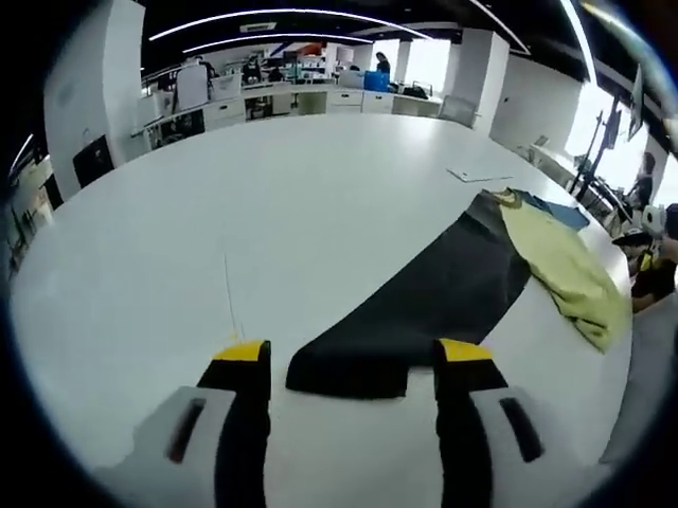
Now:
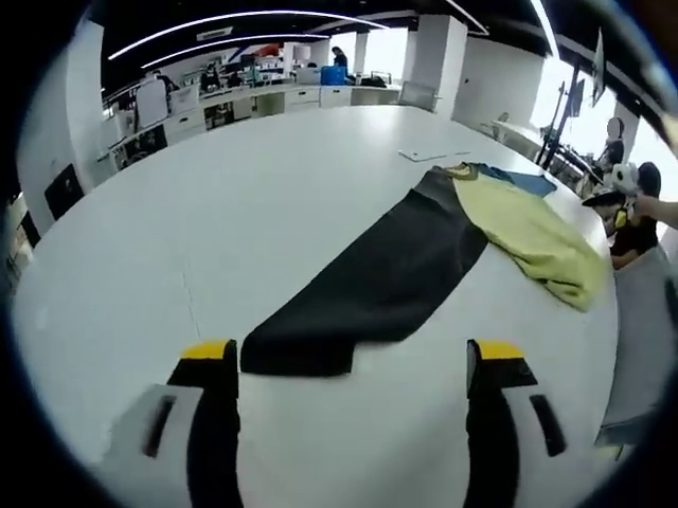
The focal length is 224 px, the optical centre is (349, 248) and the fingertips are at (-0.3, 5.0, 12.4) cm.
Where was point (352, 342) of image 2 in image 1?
[406, 366]
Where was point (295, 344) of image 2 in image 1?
[349, 363]
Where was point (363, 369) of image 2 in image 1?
[417, 395]
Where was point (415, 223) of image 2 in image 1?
[468, 248]
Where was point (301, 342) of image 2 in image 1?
[356, 362]
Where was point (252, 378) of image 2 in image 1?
[300, 395]
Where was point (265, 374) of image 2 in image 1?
[314, 392]
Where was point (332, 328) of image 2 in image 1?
[387, 350]
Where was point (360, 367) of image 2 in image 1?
[414, 392]
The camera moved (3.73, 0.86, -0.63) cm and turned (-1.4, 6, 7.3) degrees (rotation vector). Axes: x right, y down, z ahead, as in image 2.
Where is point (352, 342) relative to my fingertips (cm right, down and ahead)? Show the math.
In image 1: (406, 366)
Lens distortion: too large to triangulate
Estimated depth: about 16.7 cm
Right of the camera: about 0.2 cm
Down from the camera: about 7.5 cm
From the fingertips = (right, down, depth) - fingertips = (0.2, 7.5, 16.7) - (-0.3, 5.0, 12.4) = (0.5, 2.5, 4.3) cm
Between the fingers? no
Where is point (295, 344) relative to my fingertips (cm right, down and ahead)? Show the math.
In image 1: (349, 363)
Lens distortion: too large to triangulate
Estimated depth: about 16.2 cm
Right of the camera: about -4.3 cm
Down from the camera: about 7.6 cm
From the fingertips = (right, down, depth) - fingertips = (-4.3, 7.6, 16.2) - (-0.3, 5.0, 12.4) = (-4.0, 2.6, 3.8) cm
Between the fingers? no
